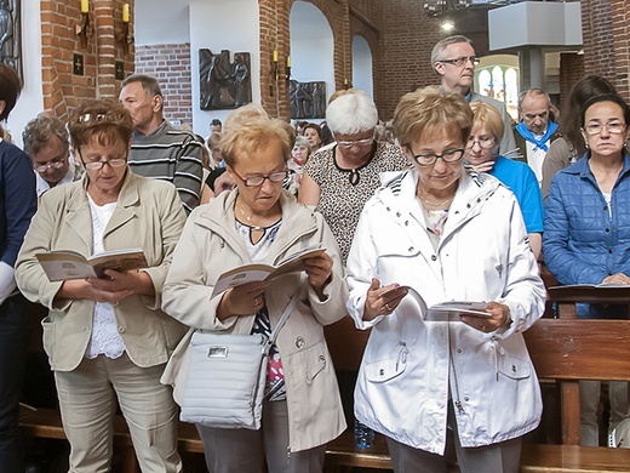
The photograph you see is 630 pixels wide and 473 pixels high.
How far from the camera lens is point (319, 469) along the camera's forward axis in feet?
7.60

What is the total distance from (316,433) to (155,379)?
0.61 m

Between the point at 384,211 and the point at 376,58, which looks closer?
the point at 384,211

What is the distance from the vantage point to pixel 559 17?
17757mm

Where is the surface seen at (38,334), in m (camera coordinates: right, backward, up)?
(-1.20, -3.18, -0.42)

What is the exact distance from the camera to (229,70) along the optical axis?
9.73m

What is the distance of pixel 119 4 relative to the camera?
616 cm

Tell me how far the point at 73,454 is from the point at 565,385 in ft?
5.66

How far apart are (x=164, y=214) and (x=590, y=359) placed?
156 cm

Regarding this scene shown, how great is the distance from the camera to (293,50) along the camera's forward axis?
46.2 ft

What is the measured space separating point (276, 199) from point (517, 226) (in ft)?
2.33

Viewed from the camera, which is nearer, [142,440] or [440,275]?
[440,275]

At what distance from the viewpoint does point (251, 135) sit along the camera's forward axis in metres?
2.23

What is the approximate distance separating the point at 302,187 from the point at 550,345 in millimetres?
1106

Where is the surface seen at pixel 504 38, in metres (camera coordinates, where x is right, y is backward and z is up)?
(4.50, -18.00, 4.73)

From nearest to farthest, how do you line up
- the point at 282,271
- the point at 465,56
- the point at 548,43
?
the point at 282,271
the point at 465,56
the point at 548,43

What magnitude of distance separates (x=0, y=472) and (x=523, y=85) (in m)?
17.6

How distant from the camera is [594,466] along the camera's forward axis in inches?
96.9

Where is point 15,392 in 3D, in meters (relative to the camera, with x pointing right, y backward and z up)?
(-1.08, -2.63, -0.56)

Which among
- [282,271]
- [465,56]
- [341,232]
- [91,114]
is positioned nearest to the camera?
[282,271]

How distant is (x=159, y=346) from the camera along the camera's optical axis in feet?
8.06

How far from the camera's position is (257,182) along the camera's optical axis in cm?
221

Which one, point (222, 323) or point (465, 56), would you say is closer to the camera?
point (222, 323)
